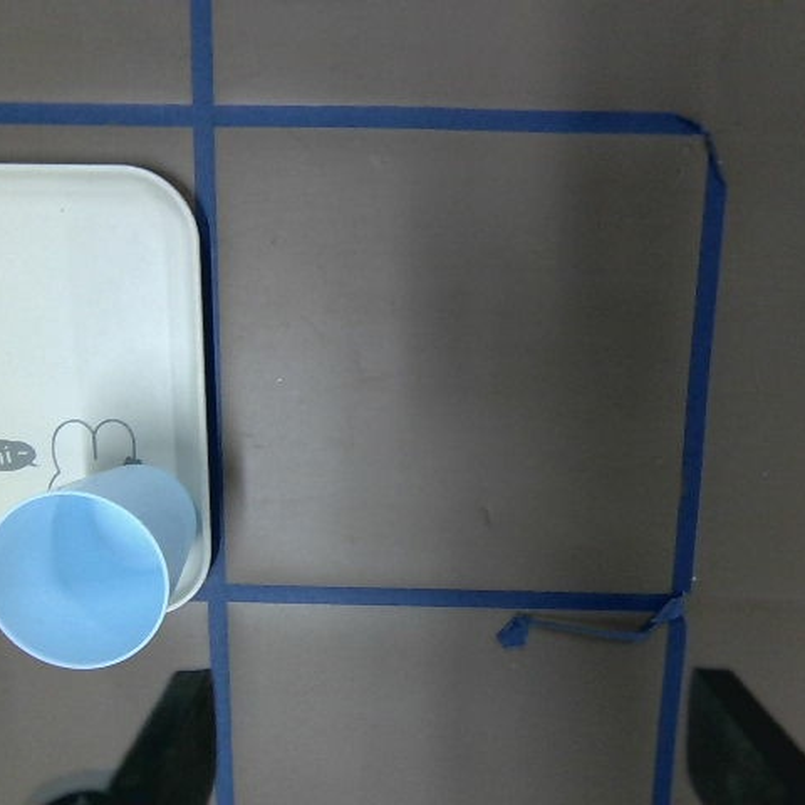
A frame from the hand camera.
Give the distance from the end effector fingertips to the cup seen at <83, 560>. Report lengths in cm. Round it.
Answer:
27
